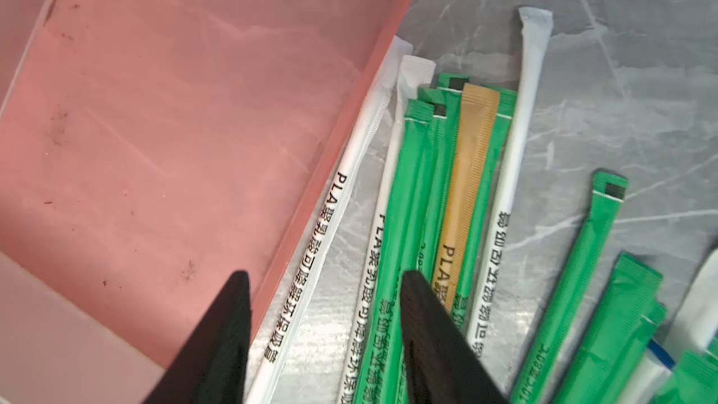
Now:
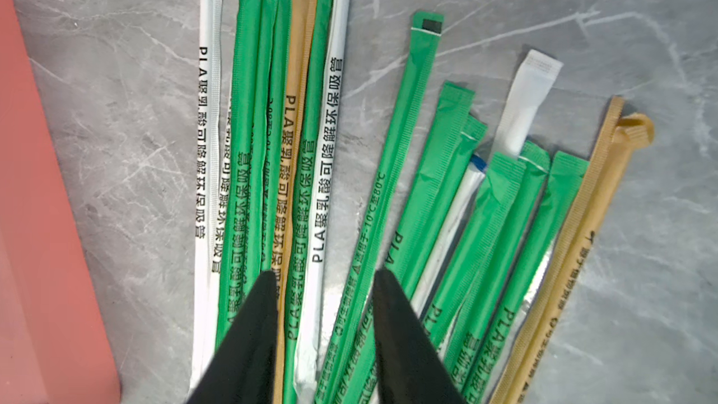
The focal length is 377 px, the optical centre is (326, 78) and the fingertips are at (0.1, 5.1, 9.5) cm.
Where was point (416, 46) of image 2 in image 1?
[597, 211]
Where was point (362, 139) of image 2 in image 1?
[519, 299]
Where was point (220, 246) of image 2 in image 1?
[348, 397]
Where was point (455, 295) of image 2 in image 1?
out of view
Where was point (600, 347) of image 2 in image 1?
out of view
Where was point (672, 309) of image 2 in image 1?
out of view
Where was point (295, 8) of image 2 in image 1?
[462, 149]
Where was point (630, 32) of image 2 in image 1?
out of view
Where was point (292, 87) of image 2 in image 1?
[452, 238]
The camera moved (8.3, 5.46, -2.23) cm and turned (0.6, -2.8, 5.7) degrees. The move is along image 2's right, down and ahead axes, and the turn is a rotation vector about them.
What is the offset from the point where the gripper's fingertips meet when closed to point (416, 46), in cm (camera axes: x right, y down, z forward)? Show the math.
Match in image 1: (597, 211)
Lens distortion: small
Corrected for the turn = (597, 211) rotated by (-0.6, 2.8, -5.7) degrees = (640, 191)
Disparity in x = 640 - 416 = 224 px
Pixels from centre = 640 - 326 = 314 px
Depth = (focal length · move right - pixels from centre · move ahead) / disparity = (377 · 8.3 - 314 · (-2.23)) / 224 = (3129.1 - (-700.22)) / 224 = 3829.32 / 224 = 17.1 cm
Right of the camera = (x - centre x) · depth / focal length = (416 - 326) · 17.1 / 377 = 4.1 cm
Down from the camera = (y - centre y) · depth / focal length = (46 - 78) · 17.1 / 377 = -1.5 cm
From the fingertips = (right, down, depth) - fingertips = (4.1, -1.5, 17.1) - (0.1, 5.1, 9.5) = (4.0, -6.6, 7.6) cm
Between the fingers? no
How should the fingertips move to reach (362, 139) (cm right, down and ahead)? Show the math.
Match in image 1: (519, 299)
Lens distortion: small
Corrected for the turn = (519, 299) rotated by (-0.6, 2.8, -5.7) degrees = (566, 289)
Disparity in x = 566 - 362 = 204 px
Pixels from centre = 566 - 326 = 240 px
Depth = (focal length · move right - pixels from centre · move ahead) / disparity = (377 · 8.3 - 240 · (-2.23)) / 204 = (3129.1 - (-535.2)) / 204 = 3664.3 / 204 = 18.0 cm
Right of the camera ≈ 1.7 cm
Down from the camera ≈ 2.7 cm
From the fingertips = (right, down, depth) - fingertips = (1.7, 2.7, 18.0) - (0.1, 5.1, 9.5) = (1.6, -2.4, 8.5) cm
Between the fingers? no
